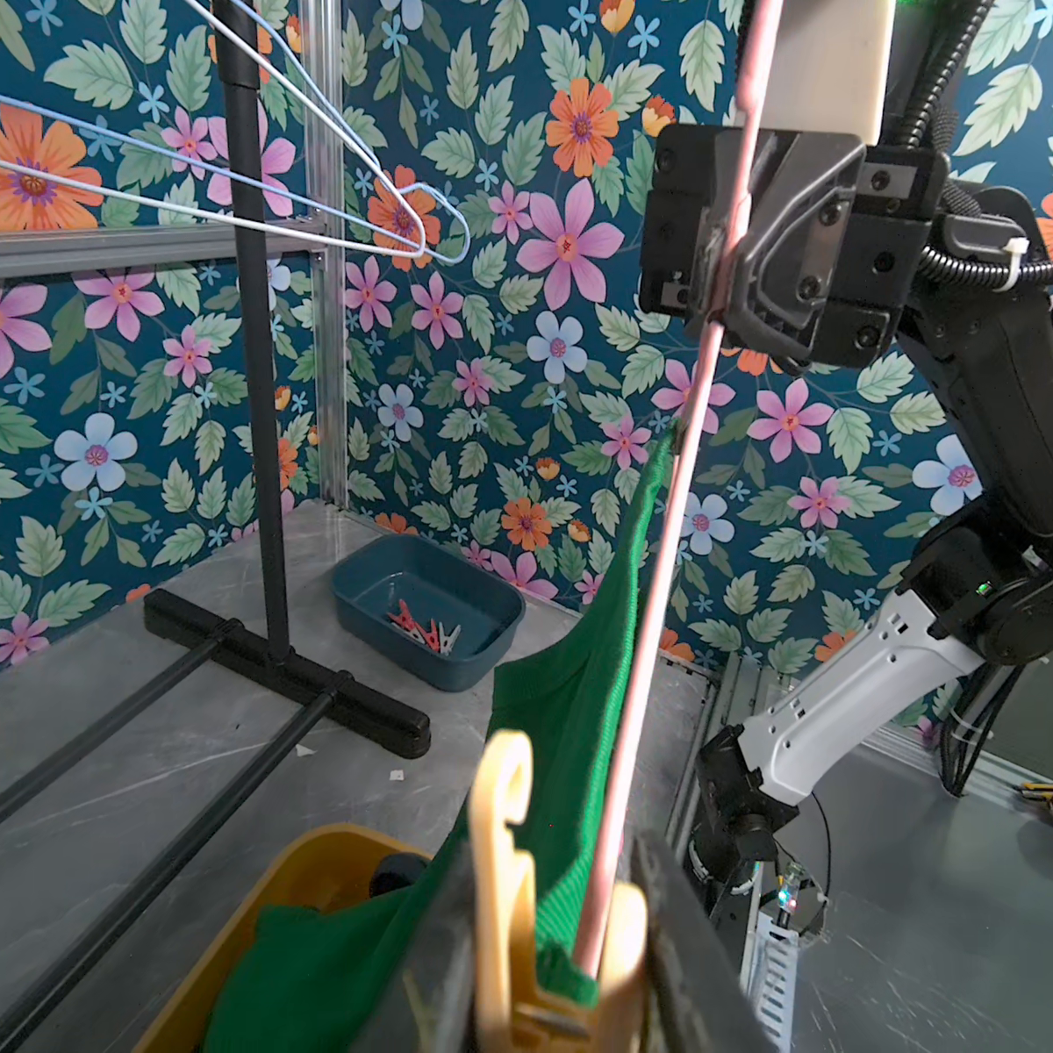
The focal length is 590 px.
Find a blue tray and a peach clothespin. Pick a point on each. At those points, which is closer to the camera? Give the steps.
Blue tray: at (476, 585), depth ≈ 84.4 cm
Peach clothespin: at (503, 875), depth ≈ 6.8 cm
Compare the depths: 6.8 < 84.4
Answer: peach clothespin
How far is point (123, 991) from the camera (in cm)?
44.0
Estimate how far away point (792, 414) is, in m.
0.707
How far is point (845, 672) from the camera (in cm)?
47.7
